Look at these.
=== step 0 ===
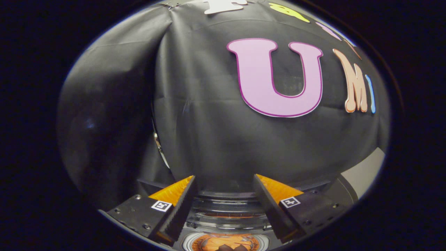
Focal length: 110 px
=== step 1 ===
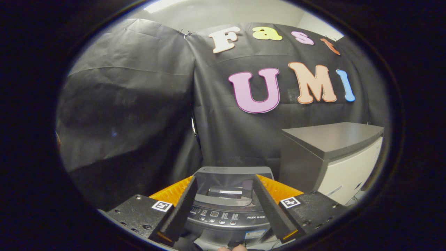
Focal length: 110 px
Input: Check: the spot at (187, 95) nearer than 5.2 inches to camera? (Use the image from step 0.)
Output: no
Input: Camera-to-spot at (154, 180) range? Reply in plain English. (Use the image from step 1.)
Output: The scene depth at the spot at (154, 180) is 14.9 inches.
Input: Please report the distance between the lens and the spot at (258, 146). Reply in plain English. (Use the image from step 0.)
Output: The spot at (258, 146) is at a depth of 13.6 inches.
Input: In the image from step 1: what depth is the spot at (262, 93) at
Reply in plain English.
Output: From where the picture was taken, the spot at (262, 93) is about 18.7 inches away.
